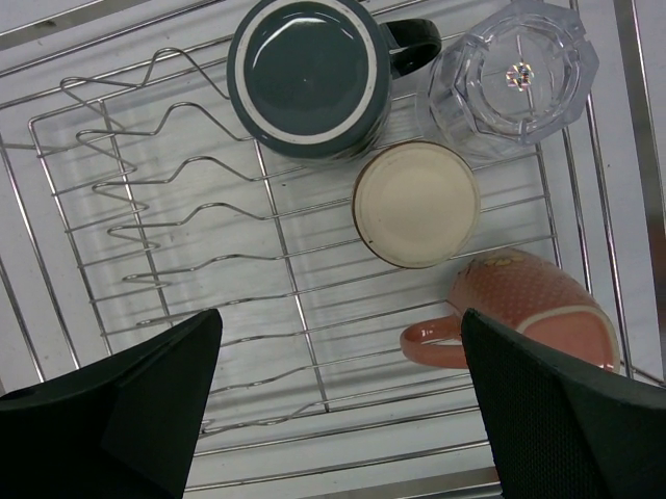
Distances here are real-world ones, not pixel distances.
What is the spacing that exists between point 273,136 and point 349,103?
0.041 m

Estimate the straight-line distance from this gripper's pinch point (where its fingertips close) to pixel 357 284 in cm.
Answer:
18.5

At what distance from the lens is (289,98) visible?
201 mm

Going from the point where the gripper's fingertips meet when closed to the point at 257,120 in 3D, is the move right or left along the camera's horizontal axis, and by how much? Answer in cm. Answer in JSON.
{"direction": "left", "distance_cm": 4.0}

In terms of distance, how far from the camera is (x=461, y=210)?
0.679 feet

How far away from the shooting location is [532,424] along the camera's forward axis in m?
0.090

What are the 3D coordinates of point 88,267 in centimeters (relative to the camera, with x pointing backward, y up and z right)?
(-35.1, -1.0, -21.9)

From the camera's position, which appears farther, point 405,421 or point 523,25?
point 405,421

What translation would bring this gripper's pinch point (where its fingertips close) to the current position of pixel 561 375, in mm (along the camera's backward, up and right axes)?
(66, -7, 47)

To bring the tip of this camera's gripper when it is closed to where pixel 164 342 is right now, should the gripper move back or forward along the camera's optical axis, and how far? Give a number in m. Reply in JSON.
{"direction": "back", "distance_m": 0.042}

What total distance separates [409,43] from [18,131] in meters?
0.328

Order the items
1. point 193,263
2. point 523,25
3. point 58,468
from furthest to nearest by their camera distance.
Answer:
point 193,263
point 523,25
point 58,468

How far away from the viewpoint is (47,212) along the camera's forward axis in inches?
13.63

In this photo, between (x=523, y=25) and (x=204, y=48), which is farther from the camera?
(x=204, y=48)

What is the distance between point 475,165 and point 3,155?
0.384 metres

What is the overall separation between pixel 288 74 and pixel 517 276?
0.165 m

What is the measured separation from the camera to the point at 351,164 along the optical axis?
318 millimetres

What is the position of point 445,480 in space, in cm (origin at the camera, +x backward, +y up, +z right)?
(-35.7, -19.8, 9.2)

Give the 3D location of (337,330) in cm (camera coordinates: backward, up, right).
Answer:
(-34.2, -6.2, -0.3)

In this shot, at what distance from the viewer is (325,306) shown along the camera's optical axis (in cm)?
33.9

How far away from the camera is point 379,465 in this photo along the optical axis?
1.181 ft

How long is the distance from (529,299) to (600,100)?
185 mm

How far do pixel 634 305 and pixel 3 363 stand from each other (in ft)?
1.801

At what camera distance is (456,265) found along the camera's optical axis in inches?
12.73

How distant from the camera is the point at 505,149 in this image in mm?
210

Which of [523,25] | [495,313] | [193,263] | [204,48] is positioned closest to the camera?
[523,25]
